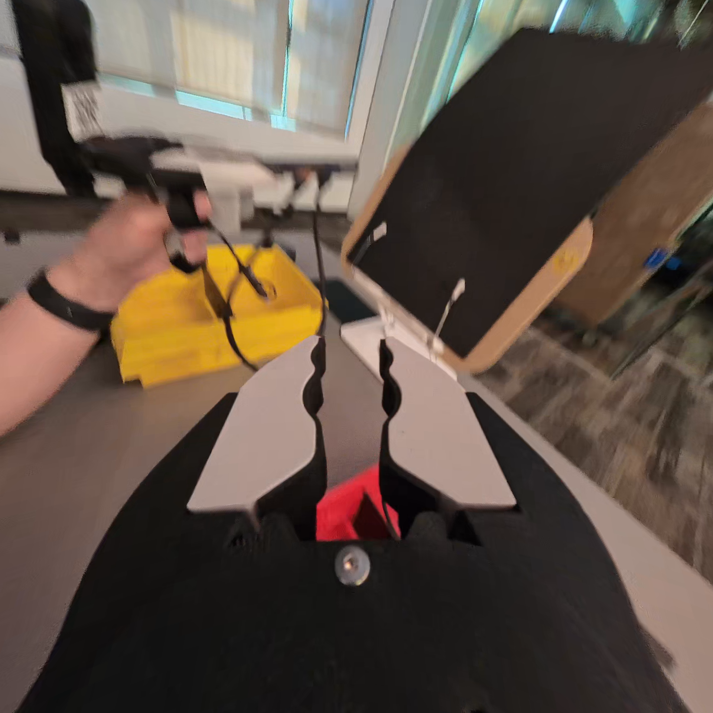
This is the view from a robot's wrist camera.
Which one is deeper in the image, the spot at pixel (231, 374) or the spot at pixel (79, 289)?
spot at pixel (231, 374)
Tell me the distance from the camera to the spot at pixel (24, 28). Measure in inches.
7.4
Calculate the distance from the spot at pixel (24, 28) to the spot at pixel (420, 360). Measure in inches.
12.6
Does the camera see the spot at pixel (635, 189) from a shorter distance than the spot at pixel (420, 360)? Write 1 for yes and 0 for no.
0
nearer the camera? the spot at pixel (613, 182) or the spot at pixel (232, 41)
spot at pixel (613, 182)
dist the spot at pixel (232, 41) to the spot at pixel (231, 374)? Measure in inches.
118.6
